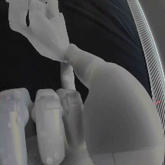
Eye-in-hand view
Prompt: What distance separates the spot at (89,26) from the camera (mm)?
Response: 840mm.

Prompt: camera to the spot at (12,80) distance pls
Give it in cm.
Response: 44.6cm.

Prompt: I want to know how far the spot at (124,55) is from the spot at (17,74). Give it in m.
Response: 1.048m.

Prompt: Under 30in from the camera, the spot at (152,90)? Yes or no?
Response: No.

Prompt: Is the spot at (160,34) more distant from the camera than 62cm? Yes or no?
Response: Yes.

